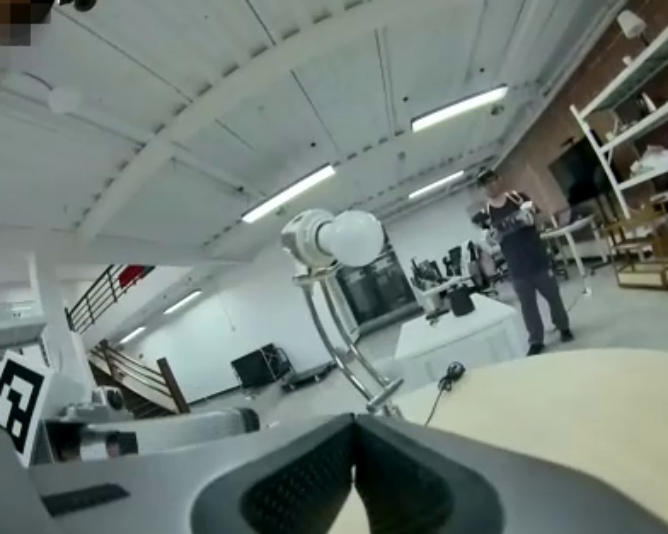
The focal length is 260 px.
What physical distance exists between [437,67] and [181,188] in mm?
2994

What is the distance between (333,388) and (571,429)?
3.768 metres

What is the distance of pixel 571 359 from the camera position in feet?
1.480

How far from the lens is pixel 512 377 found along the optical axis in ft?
1.739

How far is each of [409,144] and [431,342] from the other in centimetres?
348.6

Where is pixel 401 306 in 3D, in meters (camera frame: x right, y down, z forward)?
(1.297, 0.753, 4.789)

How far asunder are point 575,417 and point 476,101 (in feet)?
10.434

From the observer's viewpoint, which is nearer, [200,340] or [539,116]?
[539,116]

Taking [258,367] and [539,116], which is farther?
[258,367]

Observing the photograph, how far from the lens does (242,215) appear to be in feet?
9.777

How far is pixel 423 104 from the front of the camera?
2864mm

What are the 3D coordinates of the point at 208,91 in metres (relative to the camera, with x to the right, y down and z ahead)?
(-0.947, -1.313, 1.665)

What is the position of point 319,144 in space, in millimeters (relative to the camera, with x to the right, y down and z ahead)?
(-188, -1466, 2952)

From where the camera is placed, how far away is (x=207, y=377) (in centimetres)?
490.9

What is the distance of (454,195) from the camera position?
4.795 metres

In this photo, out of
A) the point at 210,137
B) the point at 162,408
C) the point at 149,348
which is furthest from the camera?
the point at 149,348

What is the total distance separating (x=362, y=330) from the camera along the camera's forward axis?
4903 millimetres

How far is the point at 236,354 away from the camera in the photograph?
4.849m

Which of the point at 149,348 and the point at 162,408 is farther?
the point at 149,348

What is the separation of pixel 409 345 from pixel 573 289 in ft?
9.957

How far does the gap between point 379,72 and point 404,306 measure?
3.844 meters

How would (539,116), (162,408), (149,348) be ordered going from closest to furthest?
(539,116) < (162,408) < (149,348)

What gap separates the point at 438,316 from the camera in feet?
5.046
